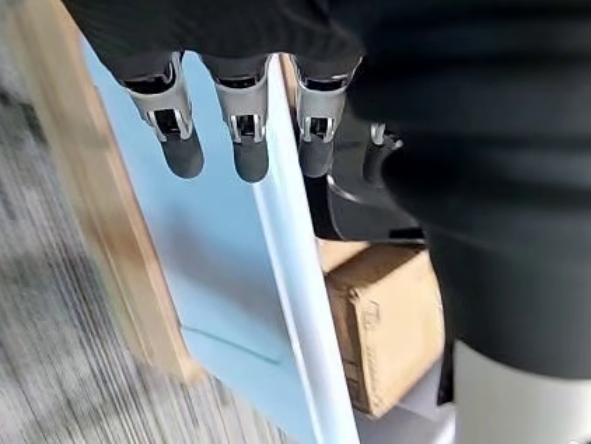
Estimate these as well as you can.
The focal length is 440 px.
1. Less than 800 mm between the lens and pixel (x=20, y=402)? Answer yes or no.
yes
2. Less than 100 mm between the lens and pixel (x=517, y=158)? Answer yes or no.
yes
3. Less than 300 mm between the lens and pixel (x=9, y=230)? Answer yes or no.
no
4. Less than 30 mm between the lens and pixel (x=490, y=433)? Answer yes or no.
no
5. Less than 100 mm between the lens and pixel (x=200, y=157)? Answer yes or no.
no
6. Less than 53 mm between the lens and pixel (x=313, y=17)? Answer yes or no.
no
